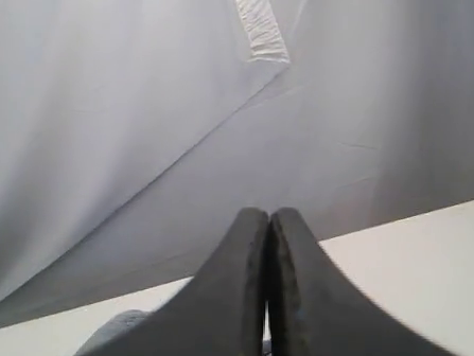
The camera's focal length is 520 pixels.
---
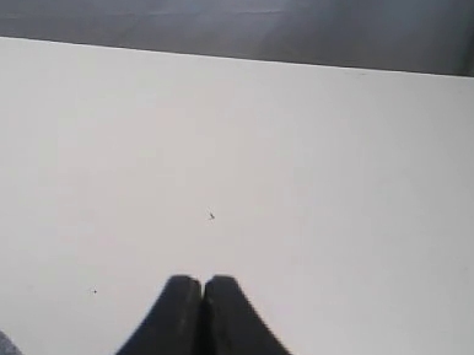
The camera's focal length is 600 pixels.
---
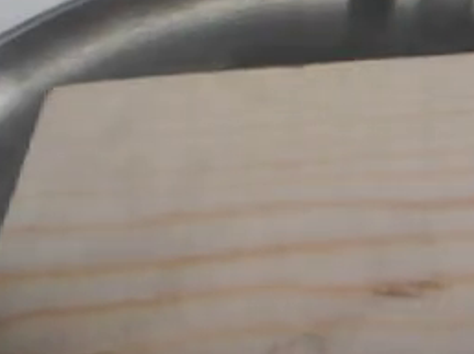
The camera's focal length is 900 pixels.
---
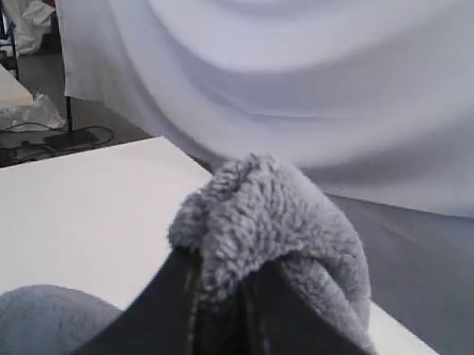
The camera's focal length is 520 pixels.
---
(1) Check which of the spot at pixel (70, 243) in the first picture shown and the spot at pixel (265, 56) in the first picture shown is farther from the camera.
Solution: The spot at pixel (70, 243) in the first picture shown.
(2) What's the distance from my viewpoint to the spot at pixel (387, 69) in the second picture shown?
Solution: Roughly 115.5 centimeters.
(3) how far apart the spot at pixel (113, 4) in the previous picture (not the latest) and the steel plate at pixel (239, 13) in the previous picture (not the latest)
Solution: Roughly 3.5 centimeters.
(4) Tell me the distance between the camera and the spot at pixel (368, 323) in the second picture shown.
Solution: Roughly 36.9 centimeters.
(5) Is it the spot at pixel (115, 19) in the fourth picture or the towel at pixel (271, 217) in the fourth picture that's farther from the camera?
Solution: The spot at pixel (115, 19) in the fourth picture.
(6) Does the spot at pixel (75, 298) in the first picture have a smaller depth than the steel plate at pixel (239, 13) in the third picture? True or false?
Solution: False.
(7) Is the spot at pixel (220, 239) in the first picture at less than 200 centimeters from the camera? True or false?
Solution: True.
